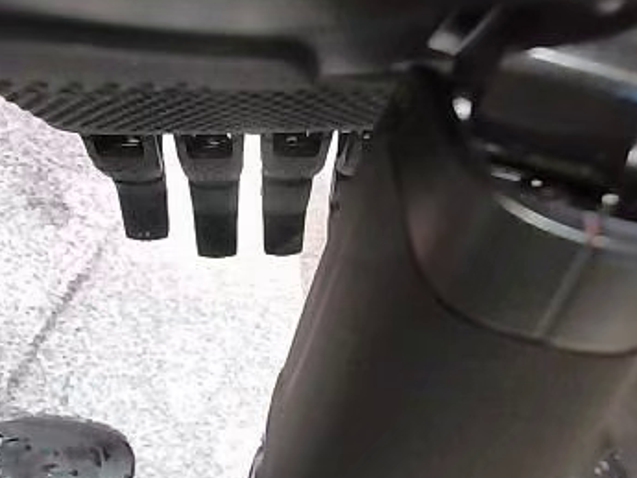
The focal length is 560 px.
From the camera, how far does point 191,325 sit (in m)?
0.484

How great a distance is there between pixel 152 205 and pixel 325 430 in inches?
4.70

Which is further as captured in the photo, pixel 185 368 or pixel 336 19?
pixel 185 368

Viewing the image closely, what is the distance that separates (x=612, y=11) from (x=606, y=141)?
0.012m

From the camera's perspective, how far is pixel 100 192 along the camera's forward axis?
19.07 inches

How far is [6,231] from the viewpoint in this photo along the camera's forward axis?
438 millimetres

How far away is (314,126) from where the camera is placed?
0.095m

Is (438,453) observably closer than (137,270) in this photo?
Yes

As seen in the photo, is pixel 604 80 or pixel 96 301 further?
pixel 96 301

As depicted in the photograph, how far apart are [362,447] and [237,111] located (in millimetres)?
52

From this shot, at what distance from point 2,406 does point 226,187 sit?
1.163ft

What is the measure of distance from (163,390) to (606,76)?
0.453 metres

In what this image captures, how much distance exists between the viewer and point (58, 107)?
0.082m

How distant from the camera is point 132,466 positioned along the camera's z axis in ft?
1.365

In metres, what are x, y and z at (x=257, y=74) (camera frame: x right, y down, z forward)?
(-0.007, -0.018, 0.065)

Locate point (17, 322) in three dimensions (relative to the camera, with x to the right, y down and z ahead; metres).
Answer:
(-0.244, 0.067, 0.420)

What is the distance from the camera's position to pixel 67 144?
48.5 cm

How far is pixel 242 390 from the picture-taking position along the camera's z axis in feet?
1.594

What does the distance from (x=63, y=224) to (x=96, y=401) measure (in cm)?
15.5

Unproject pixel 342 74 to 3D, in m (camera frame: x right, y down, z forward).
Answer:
(0.002, -0.018, 0.064)

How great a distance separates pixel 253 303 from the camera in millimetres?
516
